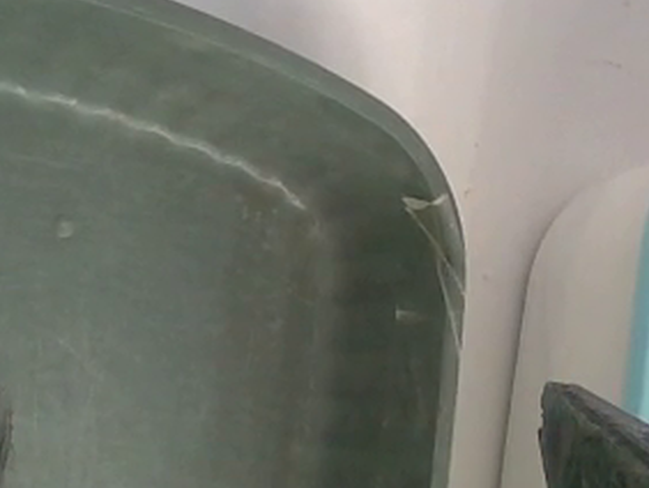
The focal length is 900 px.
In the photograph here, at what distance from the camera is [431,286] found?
1.042 ft

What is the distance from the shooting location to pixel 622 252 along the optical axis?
353 mm

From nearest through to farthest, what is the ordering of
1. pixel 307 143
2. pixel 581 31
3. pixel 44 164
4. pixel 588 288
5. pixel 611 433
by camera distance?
pixel 611 433
pixel 44 164
pixel 307 143
pixel 588 288
pixel 581 31

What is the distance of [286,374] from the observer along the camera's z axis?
1.127 ft

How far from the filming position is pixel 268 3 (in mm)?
348

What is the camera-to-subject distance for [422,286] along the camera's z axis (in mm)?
320

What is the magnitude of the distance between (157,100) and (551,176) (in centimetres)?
21.6

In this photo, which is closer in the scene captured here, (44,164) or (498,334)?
(44,164)

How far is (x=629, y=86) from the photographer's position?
47.5 centimetres

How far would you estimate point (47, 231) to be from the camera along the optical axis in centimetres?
29.1

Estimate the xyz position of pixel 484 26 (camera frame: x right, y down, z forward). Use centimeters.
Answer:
(7.2, -9.8, 41.6)

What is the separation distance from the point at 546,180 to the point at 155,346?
0.217 metres

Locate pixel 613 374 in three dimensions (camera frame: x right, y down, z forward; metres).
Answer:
(0.109, 0.049, 0.341)

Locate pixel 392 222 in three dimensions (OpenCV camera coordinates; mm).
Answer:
(24, -8, 327)

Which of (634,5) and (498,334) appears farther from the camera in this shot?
(634,5)

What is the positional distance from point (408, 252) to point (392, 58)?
0.100 m

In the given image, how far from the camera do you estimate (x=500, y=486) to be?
40.5 centimetres

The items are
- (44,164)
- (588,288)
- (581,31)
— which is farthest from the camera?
(581,31)

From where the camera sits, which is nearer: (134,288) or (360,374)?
(134,288)

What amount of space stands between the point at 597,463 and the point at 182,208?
22.0 centimetres

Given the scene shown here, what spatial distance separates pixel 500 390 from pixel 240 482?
140 millimetres

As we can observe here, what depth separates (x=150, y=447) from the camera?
0.309m

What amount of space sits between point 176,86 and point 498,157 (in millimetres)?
180
